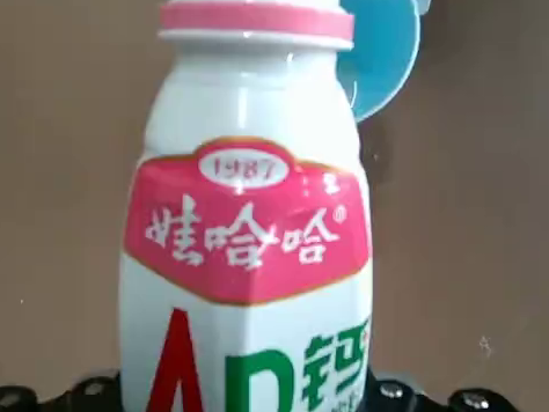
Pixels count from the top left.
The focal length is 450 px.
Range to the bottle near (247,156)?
75 mm.

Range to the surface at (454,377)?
246 mm.

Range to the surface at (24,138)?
253 mm.

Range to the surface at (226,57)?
79 mm.

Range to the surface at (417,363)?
247 mm.

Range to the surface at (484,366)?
246 mm.

